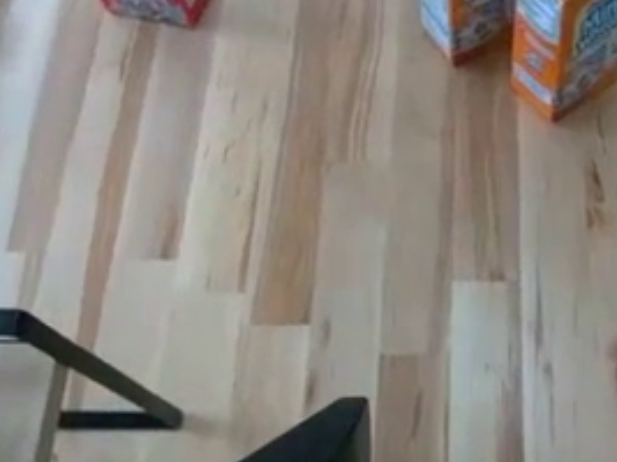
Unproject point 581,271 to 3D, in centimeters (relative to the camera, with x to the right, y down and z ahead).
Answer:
(17.4, 2.5, 46.0)

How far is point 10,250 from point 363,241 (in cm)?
23.3

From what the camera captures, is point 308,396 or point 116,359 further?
point 116,359

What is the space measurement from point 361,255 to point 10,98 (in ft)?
0.947

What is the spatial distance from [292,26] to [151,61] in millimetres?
106

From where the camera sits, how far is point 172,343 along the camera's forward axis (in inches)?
19.40

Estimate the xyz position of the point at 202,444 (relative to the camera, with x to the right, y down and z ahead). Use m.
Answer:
(-0.061, 0.128, 0.459)

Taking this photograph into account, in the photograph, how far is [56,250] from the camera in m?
0.540

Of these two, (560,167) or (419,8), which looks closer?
(560,167)

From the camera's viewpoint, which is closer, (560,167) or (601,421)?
(601,421)

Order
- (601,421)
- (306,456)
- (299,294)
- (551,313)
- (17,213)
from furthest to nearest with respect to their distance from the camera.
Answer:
(17,213), (299,294), (551,313), (601,421), (306,456)

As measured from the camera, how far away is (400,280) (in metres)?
0.481

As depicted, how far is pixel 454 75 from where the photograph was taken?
0.547 meters

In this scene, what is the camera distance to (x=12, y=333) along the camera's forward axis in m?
0.310

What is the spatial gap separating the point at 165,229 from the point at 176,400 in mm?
118

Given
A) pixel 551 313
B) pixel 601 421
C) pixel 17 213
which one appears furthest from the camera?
pixel 17 213

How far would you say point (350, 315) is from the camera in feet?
1.565

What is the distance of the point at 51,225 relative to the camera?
1.803 ft

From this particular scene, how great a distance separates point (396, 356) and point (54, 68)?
13.40 inches

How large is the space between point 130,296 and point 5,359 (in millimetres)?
173

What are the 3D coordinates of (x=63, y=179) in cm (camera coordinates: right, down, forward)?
(-16.2, -3.3, 56.5)

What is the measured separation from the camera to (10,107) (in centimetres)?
60.2

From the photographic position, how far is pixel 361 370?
459mm
